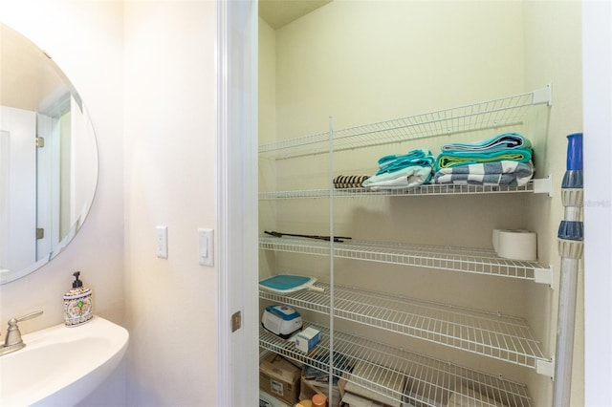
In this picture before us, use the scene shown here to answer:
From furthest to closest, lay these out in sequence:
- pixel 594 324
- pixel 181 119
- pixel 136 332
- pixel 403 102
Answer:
1. pixel 403 102
2. pixel 136 332
3. pixel 181 119
4. pixel 594 324

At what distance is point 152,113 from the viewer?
940mm

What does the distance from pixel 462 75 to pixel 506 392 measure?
147cm

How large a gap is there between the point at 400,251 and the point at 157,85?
1344 mm

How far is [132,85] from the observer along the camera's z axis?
40.1 inches

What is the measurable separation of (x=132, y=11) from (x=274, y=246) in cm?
134

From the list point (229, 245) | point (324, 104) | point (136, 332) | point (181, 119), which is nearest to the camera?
point (229, 245)

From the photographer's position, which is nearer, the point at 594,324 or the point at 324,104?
the point at 594,324

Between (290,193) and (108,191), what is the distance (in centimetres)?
85

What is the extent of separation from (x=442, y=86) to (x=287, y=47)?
3.72 feet

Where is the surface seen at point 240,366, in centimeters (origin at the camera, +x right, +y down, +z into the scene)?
(-21, 53, 75)

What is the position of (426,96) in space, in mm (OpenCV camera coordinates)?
(649, -577, 1252)

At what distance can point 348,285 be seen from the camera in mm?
1480

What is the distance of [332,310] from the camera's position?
1165 mm

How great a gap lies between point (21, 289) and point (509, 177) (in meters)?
1.74

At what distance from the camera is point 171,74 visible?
0.87 meters

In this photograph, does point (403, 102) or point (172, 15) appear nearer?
point (172, 15)

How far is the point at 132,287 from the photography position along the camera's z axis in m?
1.03

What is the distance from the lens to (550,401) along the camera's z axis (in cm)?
72

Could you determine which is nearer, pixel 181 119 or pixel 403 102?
pixel 181 119

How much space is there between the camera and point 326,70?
1555mm

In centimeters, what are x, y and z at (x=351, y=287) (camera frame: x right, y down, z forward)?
(29, 53, 147)

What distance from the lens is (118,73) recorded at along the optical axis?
1.04 metres
